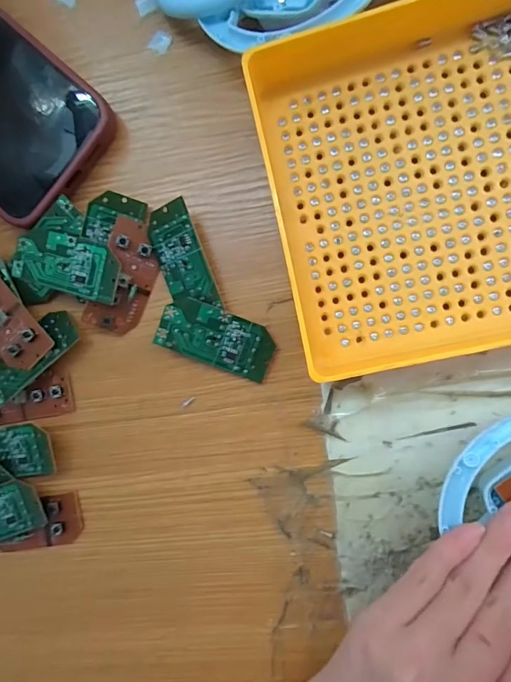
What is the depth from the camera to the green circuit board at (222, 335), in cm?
22.5
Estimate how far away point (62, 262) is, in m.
0.225
